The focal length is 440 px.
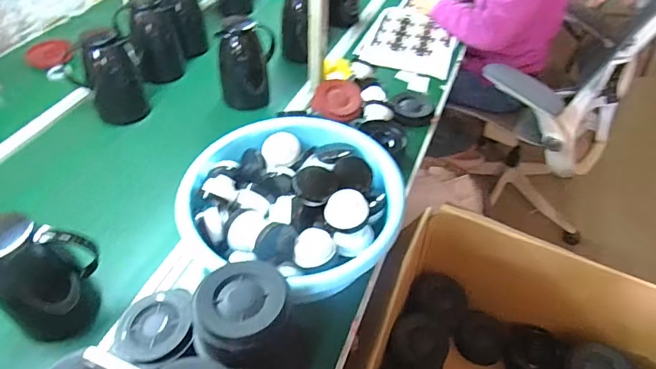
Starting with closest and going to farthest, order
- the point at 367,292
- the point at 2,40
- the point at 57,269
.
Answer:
1. the point at 57,269
2. the point at 367,292
3. the point at 2,40

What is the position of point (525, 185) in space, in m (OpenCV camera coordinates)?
(0.918, 0.003, 2.047)

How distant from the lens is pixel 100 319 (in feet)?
2.567

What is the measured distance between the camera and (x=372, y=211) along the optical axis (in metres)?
0.830

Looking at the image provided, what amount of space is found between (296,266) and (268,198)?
141mm

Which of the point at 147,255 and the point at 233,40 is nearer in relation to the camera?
the point at 147,255

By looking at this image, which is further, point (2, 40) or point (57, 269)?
point (2, 40)

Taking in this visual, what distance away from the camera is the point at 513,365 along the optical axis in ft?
3.689

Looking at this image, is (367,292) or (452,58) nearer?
(367,292)

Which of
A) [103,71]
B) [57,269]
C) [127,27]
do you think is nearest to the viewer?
[57,269]

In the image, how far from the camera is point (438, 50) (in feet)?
4.292

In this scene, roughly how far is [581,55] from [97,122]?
2.349m

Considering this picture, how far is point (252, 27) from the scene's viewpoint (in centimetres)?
102.2

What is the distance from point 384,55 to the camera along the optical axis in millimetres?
1293

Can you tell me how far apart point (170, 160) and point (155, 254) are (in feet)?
0.848

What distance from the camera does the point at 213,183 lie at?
80.5 centimetres

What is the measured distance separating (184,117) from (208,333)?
71.7 cm

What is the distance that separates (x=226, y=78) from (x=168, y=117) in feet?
0.618

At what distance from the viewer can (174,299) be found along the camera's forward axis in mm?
701

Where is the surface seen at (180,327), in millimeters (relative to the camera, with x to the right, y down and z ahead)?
(-223, 215, 665)

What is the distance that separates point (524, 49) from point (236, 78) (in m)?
0.862

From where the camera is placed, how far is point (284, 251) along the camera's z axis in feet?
2.535

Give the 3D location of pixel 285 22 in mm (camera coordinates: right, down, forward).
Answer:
(-116, -445, 1192)
